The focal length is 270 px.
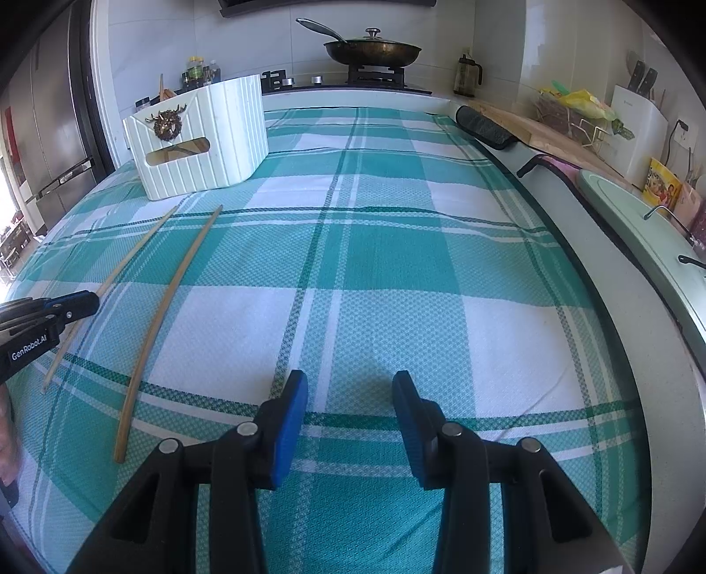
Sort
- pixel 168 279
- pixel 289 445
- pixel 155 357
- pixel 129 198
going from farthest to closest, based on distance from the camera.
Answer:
pixel 129 198 → pixel 168 279 → pixel 155 357 → pixel 289 445

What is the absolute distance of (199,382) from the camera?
0.403 feet

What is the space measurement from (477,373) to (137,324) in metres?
0.21

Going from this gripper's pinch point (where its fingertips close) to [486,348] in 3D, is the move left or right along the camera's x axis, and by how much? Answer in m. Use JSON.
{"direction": "right", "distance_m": 0.075}

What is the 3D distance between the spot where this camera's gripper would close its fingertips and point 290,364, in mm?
31

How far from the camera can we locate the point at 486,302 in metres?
0.15

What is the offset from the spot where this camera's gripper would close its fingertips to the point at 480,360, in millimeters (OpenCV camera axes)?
(69, -8, 1)

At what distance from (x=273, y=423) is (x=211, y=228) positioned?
194mm

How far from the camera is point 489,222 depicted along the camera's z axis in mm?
213

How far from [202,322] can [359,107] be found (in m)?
0.63

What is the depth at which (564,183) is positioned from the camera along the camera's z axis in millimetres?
166

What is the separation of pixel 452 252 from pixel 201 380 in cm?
18.1

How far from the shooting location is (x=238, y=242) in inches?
7.71

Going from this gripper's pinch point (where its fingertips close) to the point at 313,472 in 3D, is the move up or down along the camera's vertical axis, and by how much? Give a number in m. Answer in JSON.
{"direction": "down", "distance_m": 0.034}

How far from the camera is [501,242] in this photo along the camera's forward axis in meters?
0.19

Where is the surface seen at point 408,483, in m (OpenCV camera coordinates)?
(0.025, 0.074, 0.094)

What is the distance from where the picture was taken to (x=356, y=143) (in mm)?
350

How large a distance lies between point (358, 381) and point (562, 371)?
0.399ft

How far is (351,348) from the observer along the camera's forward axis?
5.42 inches

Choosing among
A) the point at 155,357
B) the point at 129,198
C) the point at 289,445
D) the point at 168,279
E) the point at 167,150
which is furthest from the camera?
the point at 129,198

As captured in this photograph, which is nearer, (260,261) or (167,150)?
(260,261)

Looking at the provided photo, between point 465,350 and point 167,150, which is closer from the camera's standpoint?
point 465,350

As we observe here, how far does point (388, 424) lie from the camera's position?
112 millimetres

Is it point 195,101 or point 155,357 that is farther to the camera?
point 195,101

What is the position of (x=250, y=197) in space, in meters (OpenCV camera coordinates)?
(-0.098, -0.107, 0.243)

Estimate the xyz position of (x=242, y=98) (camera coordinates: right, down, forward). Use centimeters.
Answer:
(-11.3, -22.0, 21.0)

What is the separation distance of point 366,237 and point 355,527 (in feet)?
0.59
